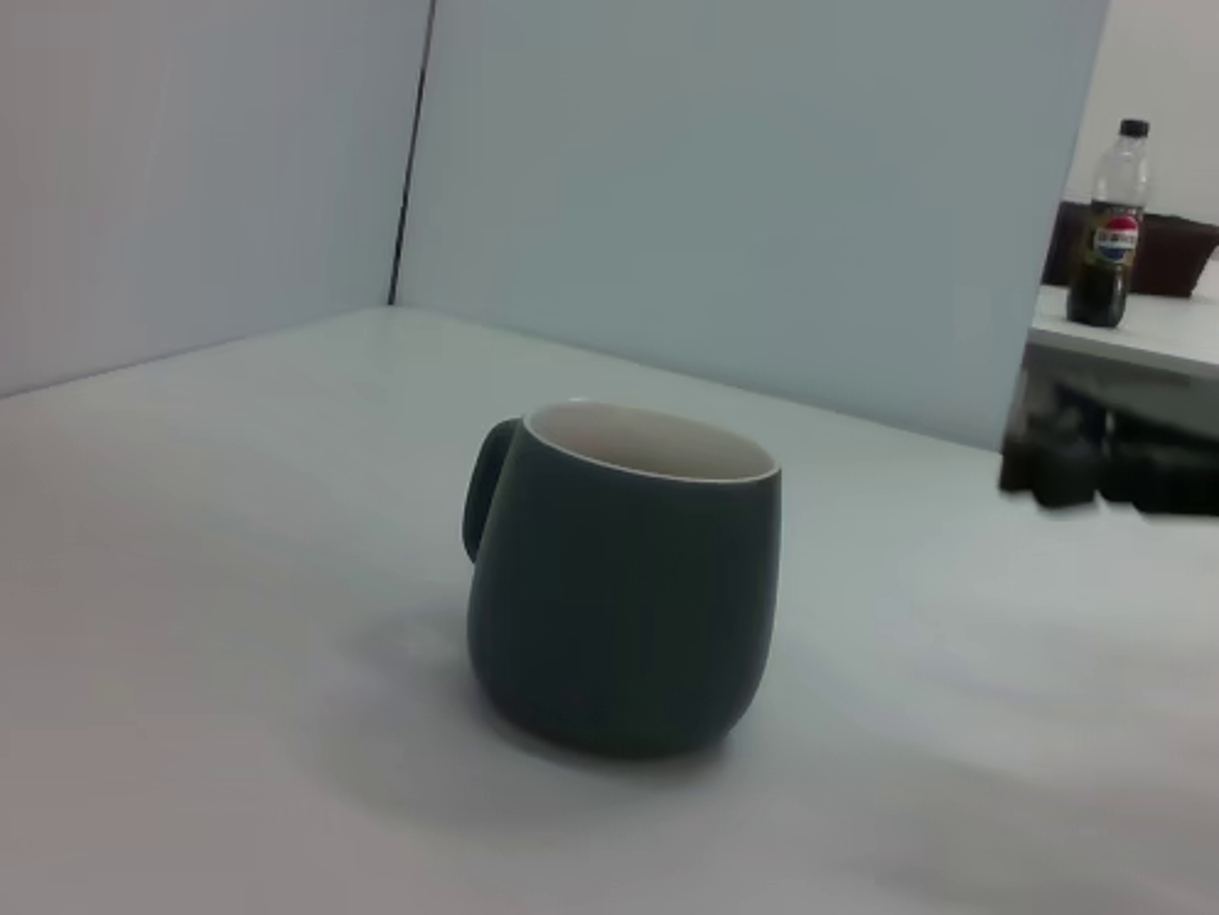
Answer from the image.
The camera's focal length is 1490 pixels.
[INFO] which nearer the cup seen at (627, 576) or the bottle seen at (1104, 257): The cup.
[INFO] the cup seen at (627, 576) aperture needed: 3.6 in.
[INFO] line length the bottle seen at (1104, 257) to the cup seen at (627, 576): 55.0 in.
